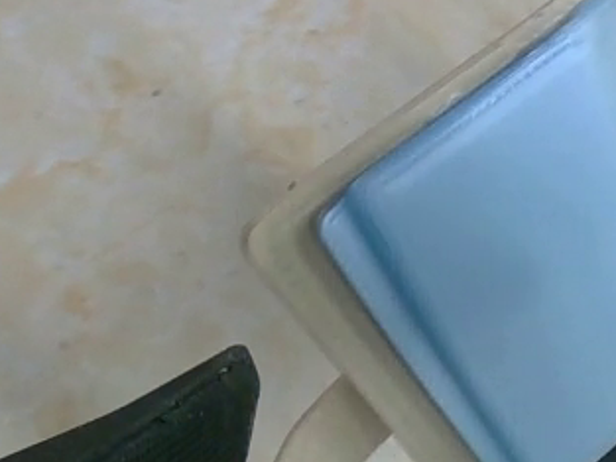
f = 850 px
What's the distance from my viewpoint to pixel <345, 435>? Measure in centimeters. 17.8 centimeters
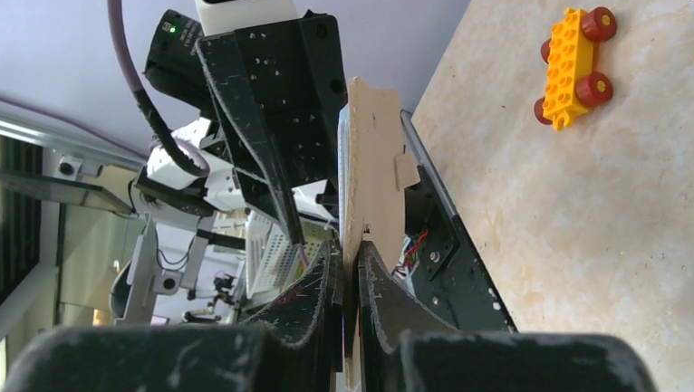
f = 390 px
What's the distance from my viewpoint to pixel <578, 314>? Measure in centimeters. 28.6 centimeters
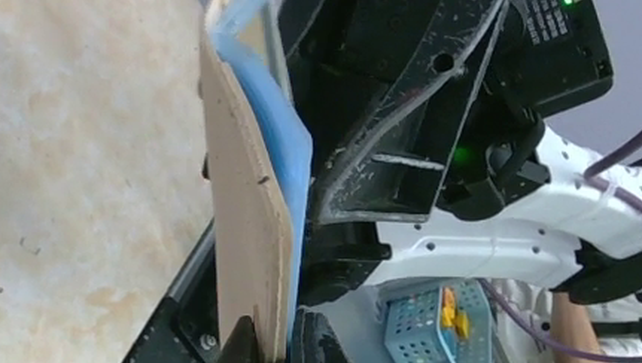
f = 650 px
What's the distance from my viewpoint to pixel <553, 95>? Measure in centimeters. 34.2 centimeters
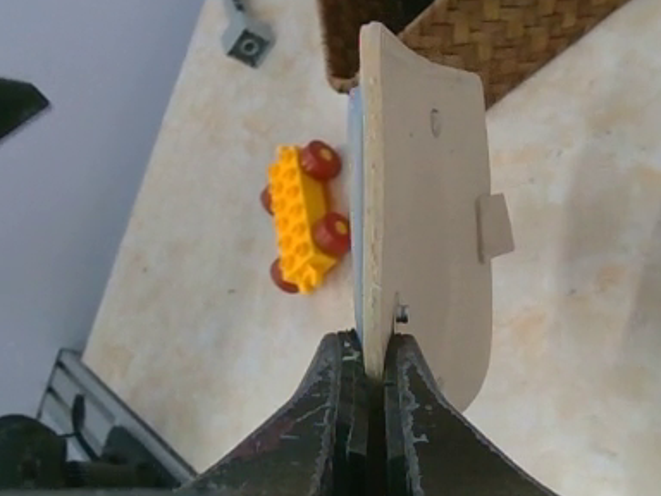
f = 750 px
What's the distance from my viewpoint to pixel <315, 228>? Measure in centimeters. 47.6 centimeters
